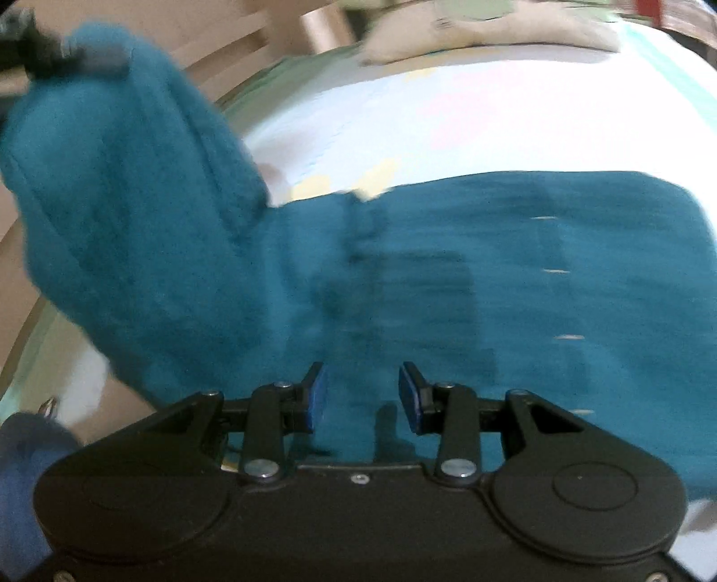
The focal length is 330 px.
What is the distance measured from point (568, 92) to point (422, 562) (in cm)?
41.4

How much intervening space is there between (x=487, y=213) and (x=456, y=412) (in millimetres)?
157

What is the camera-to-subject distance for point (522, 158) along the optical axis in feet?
0.725

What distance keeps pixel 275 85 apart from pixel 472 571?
0.916 meters

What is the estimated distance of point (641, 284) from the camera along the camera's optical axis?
13.4cm

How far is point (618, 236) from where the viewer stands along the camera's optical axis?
15.6 cm

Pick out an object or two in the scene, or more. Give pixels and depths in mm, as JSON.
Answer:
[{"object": "soft teal fleece pants", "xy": [448, 278], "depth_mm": 185}]

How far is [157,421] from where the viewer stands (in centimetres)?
6.7

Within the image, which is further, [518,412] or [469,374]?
[469,374]

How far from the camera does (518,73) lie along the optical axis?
32.7cm

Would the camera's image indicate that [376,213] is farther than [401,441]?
Yes

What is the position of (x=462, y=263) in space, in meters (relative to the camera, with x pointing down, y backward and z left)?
(-0.020, -0.187, -0.056)

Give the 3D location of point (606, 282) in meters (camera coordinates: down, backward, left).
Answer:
(-0.008, -0.144, -0.128)

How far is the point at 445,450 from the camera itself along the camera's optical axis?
0.062 metres

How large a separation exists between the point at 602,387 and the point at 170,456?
0.530 ft

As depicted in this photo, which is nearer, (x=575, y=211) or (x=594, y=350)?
(x=594, y=350)

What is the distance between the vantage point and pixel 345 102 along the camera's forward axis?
0.430m

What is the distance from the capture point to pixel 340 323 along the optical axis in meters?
0.191
